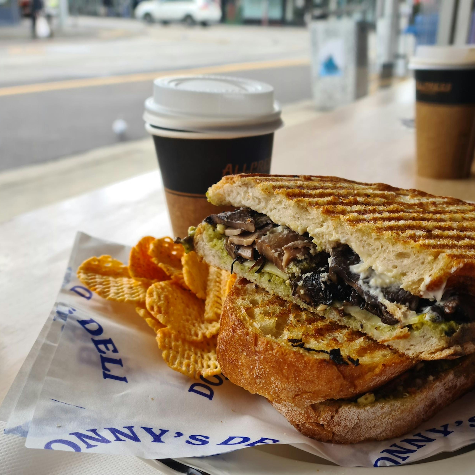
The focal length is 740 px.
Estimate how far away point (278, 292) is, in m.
0.373
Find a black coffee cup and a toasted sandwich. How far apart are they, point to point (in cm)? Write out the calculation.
Black coffee cup: at (208, 138), depth ≈ 43.0 cm
Toasted sandwich: at (388, 260), depth ≈ 33.7 cm
Offset across the image ≈ 11.7 cm
Depth offset = 43.0 - 33.7 = 9.3 cm
Total distance = √(offset across the image² + depth offset²) = √(11.7² + 9.3²) = 14.9 cm
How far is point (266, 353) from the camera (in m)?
0.328
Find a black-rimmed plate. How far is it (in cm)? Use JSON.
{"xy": [457, 471], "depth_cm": 28.2}
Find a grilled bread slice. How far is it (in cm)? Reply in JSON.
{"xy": [402, 336], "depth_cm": 32.4}
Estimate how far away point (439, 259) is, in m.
0.323
